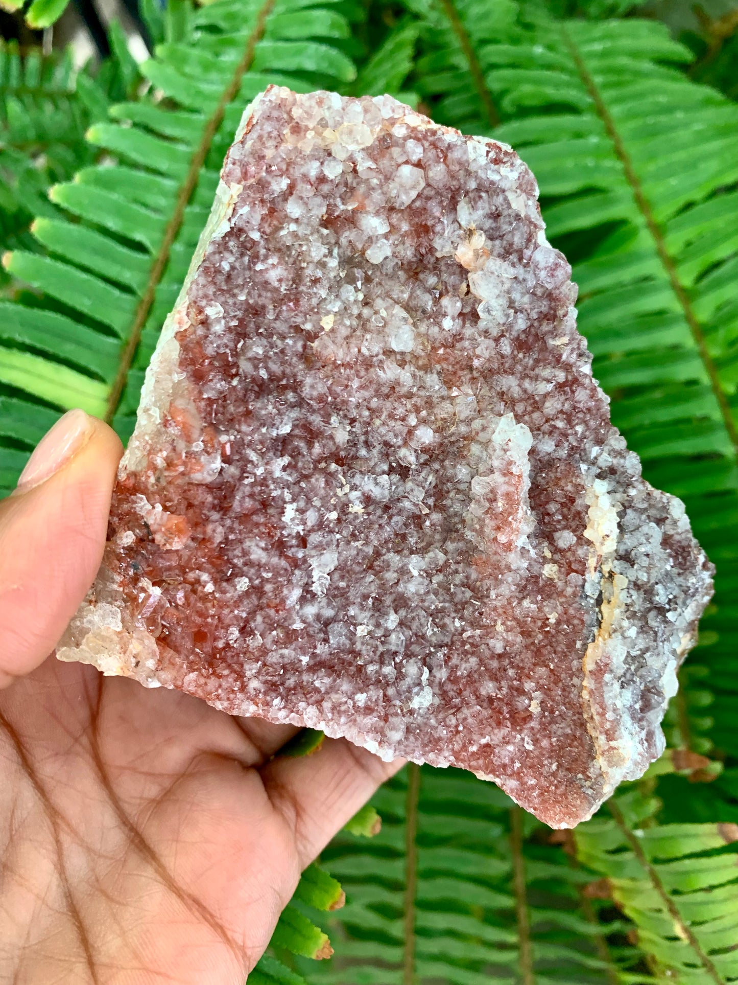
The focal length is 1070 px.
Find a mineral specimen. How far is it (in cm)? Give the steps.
Position in the image: (395, 472)
Edges: (253, 106), (548, 821)
Size in pixels = √((548 - 253)² + (821 - 106)²) = 773 px
Physical size ≈ 11.0 cm
Depth = focal length × physical size / size in pixels = 1070 × 11.0 / 773 = 15.2 cm
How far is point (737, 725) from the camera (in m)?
0.204
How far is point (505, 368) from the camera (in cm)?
15.6
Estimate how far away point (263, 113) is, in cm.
14.7
